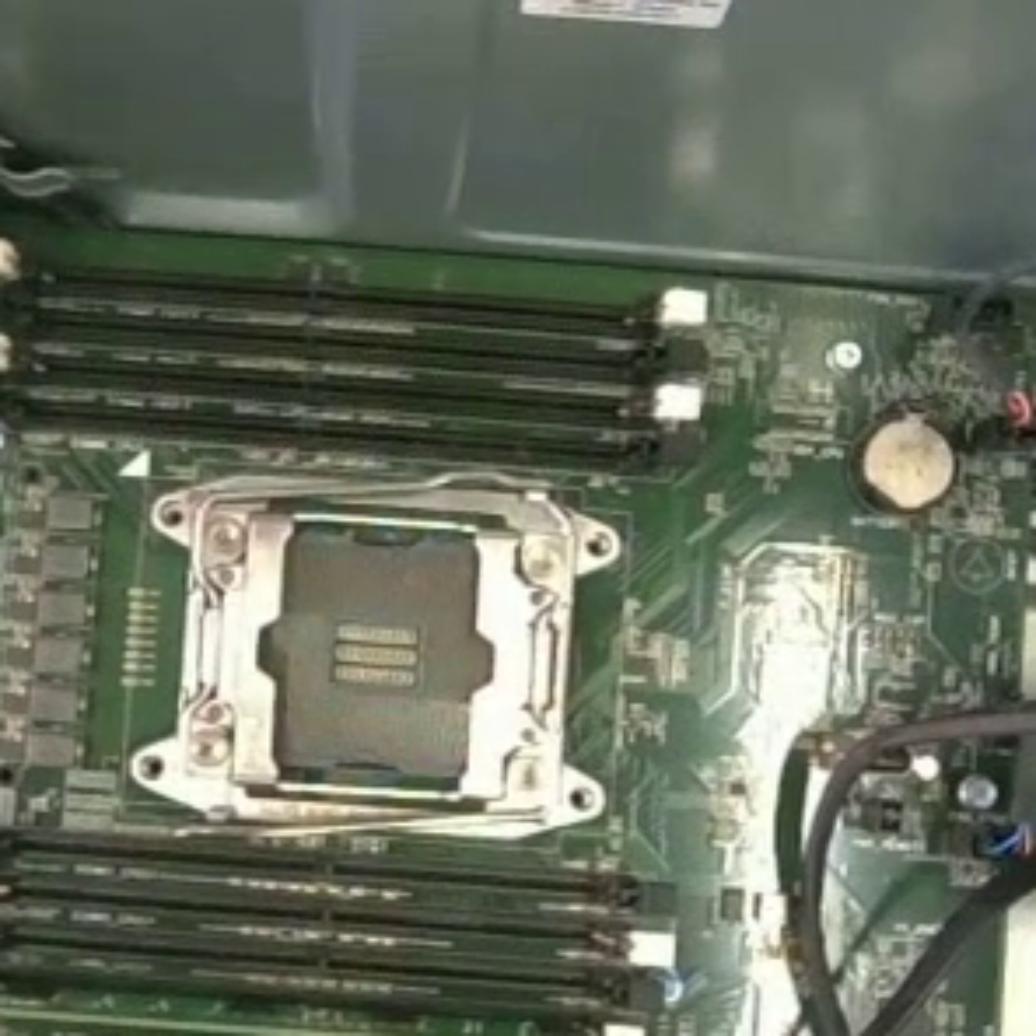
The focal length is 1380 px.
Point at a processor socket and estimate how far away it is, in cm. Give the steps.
Location: (376, 624)
Endpoints: (187, 648), (568, 660)
Size in the image = √((568 − 187)² + (660 − 648)²) = 381 px
Actual size ≈ 8.4 cm
Depth = focal length × actual size ÷ size in the image = 1380 × 8.4 ÷ 381 = 30.4 cm
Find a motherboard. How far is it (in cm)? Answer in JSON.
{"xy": [274, 659], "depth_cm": 30.5}
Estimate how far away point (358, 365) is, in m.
0.309
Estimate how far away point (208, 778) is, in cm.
30.4
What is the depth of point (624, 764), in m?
0.307
